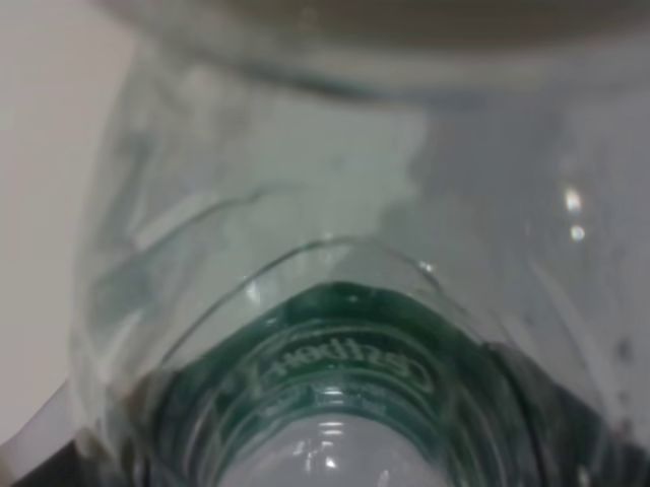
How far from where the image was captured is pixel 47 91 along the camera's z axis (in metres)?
0.249

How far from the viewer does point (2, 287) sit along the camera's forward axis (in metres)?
0.291

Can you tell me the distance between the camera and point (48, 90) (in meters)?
0.249
